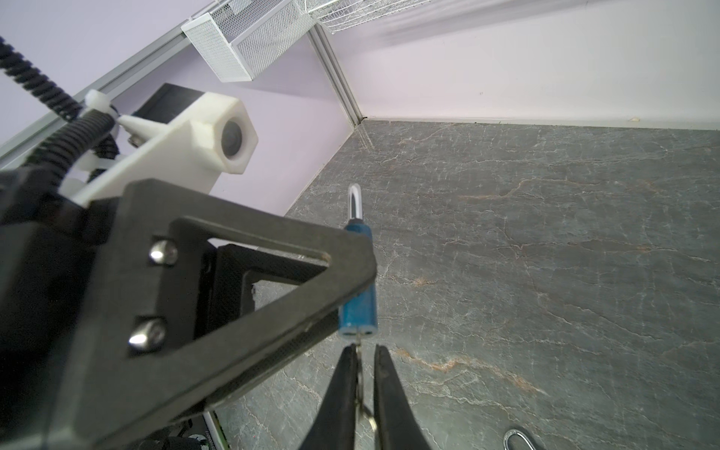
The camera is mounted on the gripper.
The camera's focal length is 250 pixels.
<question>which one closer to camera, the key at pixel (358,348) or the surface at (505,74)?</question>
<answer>key at pixel (358,348)</answer>
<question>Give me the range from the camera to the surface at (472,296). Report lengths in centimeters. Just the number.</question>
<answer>35.2</answer>
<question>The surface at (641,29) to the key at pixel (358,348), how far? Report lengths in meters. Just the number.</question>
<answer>0.542</answer>
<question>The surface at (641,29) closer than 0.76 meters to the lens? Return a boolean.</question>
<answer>true</answer>
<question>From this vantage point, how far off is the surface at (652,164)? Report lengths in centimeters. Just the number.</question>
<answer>35.1</answer>
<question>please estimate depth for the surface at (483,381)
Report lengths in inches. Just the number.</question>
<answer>11.6</answer>
